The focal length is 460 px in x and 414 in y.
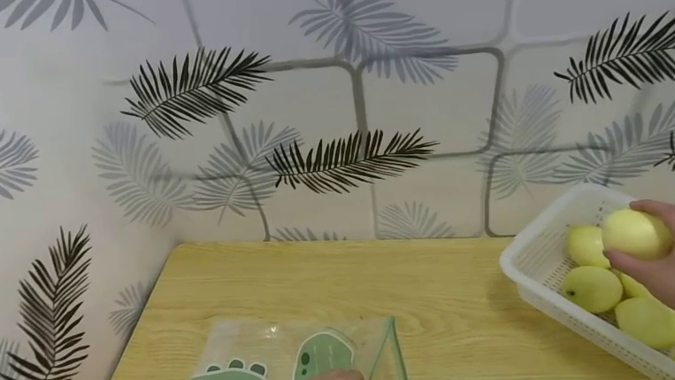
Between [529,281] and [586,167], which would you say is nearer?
[529,281]

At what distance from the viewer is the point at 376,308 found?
730mm

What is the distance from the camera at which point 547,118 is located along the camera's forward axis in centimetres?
65.3

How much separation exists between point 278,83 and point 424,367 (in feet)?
1.587

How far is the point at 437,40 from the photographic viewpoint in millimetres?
566

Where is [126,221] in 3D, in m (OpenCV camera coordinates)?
(-0.337, 0.056, 0.748)

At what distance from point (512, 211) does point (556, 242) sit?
92 millimetres

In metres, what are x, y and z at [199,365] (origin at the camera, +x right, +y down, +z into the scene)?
(-0.202, 0.285, 0.689)

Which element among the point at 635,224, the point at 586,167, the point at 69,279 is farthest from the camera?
the point at 586,167

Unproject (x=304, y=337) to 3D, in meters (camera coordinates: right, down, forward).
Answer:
(-0.049, 0.244, 0.697)

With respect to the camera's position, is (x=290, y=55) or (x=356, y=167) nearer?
(x=290, y=55)

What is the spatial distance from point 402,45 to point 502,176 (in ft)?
1.025

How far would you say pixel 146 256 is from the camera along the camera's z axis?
0.814 m

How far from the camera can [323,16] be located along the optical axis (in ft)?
1.790

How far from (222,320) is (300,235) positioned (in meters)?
0.213

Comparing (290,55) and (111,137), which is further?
(111,137)

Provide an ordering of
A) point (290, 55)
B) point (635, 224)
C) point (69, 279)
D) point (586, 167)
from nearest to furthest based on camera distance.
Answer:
point (635, 224) < point (290, 55) < point (69, 279) < point (586, 167)

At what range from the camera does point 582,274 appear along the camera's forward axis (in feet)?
2.138

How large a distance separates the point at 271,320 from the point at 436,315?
260 millimetres

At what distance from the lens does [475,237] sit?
82.0cm

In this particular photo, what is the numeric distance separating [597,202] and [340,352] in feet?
1.609

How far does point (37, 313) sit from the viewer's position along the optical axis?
0.578 meters

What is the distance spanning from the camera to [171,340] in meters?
0.736
